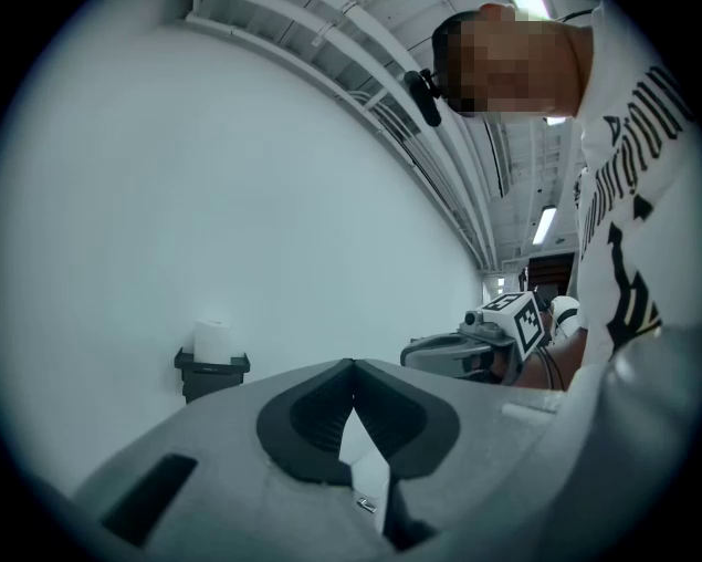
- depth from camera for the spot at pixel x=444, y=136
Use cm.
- around 89.6 centimetres
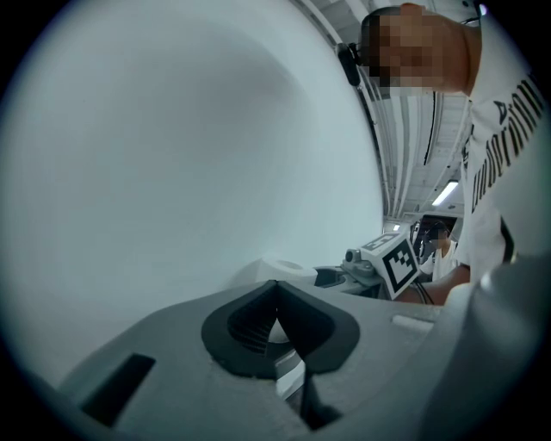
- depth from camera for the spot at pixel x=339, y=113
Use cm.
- around 39.4 centimetres
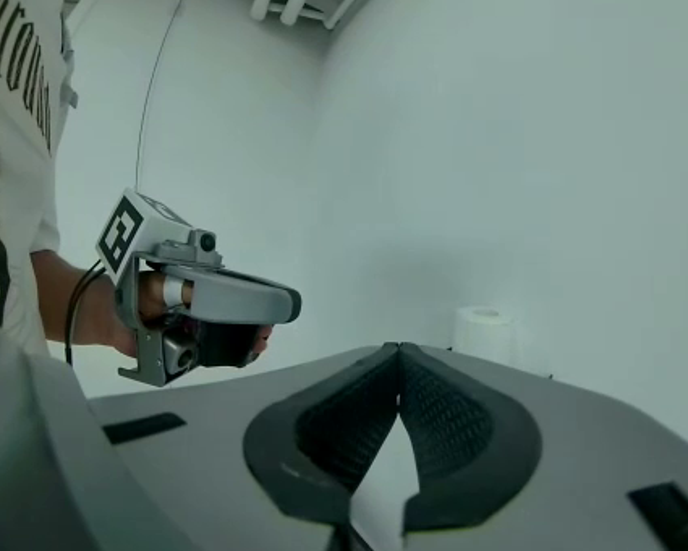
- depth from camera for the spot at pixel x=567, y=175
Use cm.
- around 23.8 centimetres
